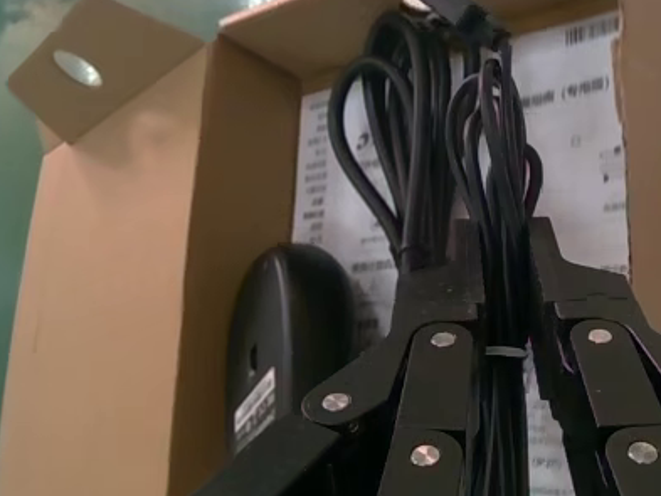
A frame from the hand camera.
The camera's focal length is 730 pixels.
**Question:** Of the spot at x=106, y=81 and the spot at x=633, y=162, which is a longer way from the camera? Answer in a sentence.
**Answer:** Measured from the camera, the farther of the spot at x=106, y=81 and the spot at x=633, y=162 is the spot at x=106, y=81.

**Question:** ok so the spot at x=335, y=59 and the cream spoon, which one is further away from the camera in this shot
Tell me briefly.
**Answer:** The camera can't see the cream spoon from here.

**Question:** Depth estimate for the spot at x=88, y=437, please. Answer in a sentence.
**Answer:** The spot at x=88, y=437 lies at roughly 35.5 cm from the camera.

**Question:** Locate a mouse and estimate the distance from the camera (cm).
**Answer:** x=288, y=320, 26.1 cm

